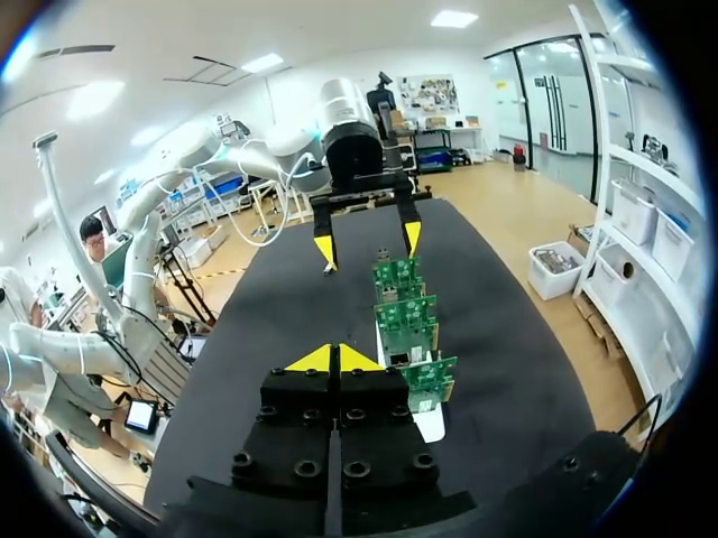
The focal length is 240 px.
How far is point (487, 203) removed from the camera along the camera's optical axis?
89.40 inches

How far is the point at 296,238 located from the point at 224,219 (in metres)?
4.107

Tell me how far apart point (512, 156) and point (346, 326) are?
467.4 cm

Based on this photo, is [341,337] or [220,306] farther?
[220,306]

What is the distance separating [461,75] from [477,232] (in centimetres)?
456.7

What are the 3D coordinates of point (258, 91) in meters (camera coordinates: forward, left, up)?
(3.220, 1.550, 3.063)

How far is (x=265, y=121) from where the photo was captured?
3535 millimetres

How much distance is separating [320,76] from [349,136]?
4.233 meters

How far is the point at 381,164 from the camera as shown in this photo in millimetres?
286

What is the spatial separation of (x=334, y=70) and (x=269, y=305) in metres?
4.248

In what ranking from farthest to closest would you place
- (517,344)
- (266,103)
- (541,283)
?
(266,103) → (541,283) → (517,344)

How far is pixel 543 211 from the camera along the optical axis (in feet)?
6.075

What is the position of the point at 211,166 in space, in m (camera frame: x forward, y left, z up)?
(0.595, 0.406, 0.292)

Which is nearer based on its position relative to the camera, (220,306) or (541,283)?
(541,283)

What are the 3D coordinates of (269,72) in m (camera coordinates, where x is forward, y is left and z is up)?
(3.023, 1.331, 3.358)

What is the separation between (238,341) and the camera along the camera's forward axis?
449 mm

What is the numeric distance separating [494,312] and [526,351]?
0.321ft

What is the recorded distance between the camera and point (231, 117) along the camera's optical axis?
135.62 inches

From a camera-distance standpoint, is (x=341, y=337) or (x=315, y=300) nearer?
(x=341, y=337)

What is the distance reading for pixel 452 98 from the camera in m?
3.260

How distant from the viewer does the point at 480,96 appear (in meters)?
3.141

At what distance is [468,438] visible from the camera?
19.6 centimetres

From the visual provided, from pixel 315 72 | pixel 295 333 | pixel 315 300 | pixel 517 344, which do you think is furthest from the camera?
pixel 315 72
